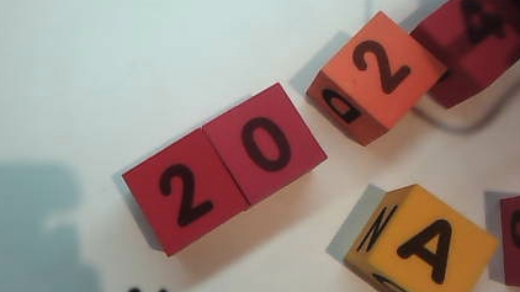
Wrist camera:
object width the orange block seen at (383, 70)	6.9 centimeters
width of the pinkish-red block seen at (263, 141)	4.8 centimeters
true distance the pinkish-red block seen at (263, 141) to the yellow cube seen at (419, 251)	9.7 centimeters
